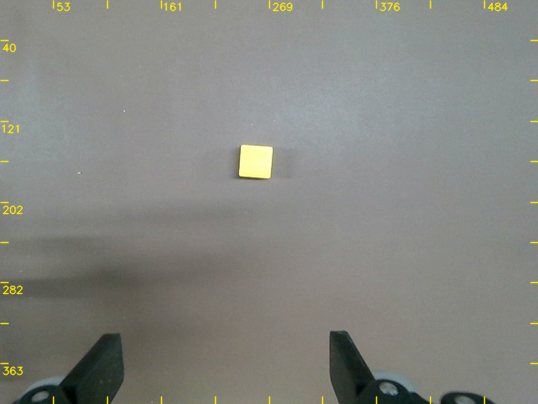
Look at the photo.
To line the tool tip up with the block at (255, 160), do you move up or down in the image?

Up, in its own frame.

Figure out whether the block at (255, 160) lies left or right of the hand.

The block at (255, 160)? right.

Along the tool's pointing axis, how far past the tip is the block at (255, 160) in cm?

Looks like 40.6cm.

